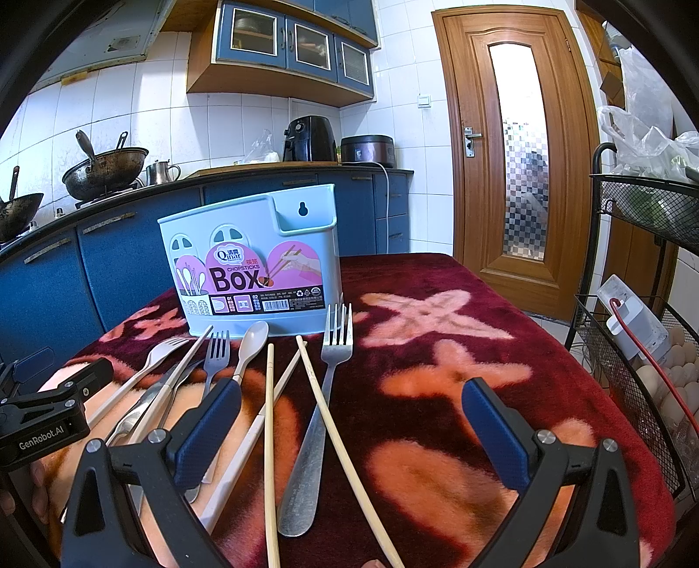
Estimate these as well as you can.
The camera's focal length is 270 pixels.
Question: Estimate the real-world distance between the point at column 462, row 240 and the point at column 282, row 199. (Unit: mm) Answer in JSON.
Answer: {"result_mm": 1399}

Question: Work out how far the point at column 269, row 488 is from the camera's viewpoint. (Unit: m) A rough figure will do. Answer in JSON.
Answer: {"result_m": 0.10}

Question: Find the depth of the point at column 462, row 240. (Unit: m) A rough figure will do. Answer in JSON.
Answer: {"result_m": 1.43}

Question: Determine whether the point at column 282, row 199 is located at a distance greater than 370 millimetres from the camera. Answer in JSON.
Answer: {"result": false}

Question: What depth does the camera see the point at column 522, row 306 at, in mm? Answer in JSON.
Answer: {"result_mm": 1330}

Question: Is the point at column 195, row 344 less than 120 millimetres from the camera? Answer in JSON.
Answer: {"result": false}

